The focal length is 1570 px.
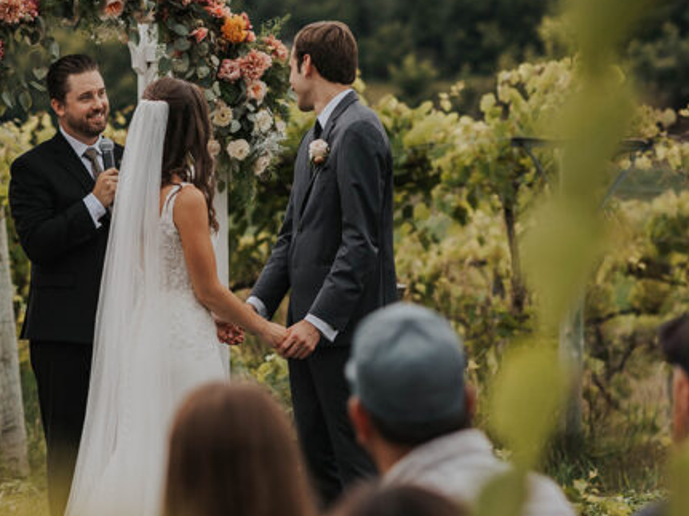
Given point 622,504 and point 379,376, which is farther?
point 622,504

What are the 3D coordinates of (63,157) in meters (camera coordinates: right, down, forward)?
(-1.08, -0.39, 5.98)

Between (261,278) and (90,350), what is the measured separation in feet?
2.30

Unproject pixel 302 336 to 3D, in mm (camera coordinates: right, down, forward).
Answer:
(-145, 271, 5468)

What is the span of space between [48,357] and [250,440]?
11.8 feet

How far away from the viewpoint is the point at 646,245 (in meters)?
9.05

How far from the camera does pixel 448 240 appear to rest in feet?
30.2

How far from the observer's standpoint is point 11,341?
27.2ft

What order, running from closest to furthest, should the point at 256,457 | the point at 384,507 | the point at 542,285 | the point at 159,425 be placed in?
the point at 542,285 → the point at 384,507 → the point at 256,457 → the point at 159,425

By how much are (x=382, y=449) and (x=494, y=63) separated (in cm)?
2530

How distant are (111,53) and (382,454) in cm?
2098

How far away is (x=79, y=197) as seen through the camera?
19.5 feet

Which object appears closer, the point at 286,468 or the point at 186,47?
the point at 286,468

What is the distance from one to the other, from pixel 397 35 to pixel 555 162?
28.0 m

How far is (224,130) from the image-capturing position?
7.08m

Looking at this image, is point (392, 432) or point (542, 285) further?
point (392, 432)

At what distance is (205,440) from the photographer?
2391mm

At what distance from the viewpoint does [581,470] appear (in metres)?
8.23

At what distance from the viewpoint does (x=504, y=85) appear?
896cm

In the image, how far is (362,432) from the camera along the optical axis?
2.58m

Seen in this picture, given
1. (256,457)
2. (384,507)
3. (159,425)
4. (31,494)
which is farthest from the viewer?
(159,425)

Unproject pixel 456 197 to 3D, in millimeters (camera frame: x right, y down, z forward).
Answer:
(623, -344, 8991)

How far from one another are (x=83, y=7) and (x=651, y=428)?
13.4 ft
